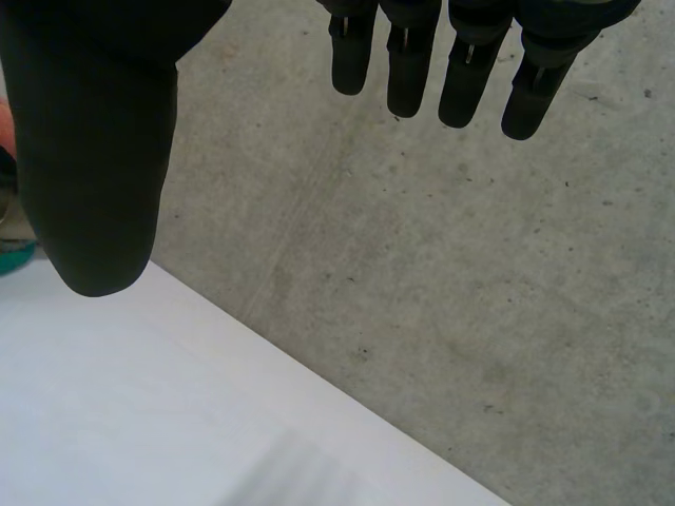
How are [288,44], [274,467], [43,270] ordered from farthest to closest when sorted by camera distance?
[288,44]
[43,270]
[274,467]

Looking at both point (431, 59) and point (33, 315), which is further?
point (431, 59)

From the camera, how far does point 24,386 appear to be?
370 mm

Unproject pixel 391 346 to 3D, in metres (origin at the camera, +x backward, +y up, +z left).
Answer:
(-0.659, -0.153, -0.092)

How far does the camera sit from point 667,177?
548mm

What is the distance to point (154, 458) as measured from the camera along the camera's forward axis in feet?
1.205

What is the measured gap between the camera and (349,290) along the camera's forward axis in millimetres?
678

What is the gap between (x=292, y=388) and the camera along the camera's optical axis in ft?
1.984

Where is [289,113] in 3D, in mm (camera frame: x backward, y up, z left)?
(-703, 231, 75)

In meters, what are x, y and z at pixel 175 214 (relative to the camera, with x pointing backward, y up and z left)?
(-0.772, 0.065, 0.294)

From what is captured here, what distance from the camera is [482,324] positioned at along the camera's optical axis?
619mm

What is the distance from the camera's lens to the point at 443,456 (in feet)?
2.093

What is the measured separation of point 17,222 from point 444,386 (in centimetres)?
63.6

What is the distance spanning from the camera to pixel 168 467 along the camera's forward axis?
36.5cm

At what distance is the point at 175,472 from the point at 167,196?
1.760 feet

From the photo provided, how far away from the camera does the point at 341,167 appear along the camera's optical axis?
67.9 centimetres

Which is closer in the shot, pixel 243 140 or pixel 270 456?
pixel 270 456

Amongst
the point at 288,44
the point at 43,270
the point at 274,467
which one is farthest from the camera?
the point at 288,44

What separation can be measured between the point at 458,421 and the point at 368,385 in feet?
0.479

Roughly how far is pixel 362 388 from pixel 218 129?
0.513 meters

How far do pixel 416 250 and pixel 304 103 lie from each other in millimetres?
306

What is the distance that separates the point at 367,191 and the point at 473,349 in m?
0.292

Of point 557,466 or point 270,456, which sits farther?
point 557,466
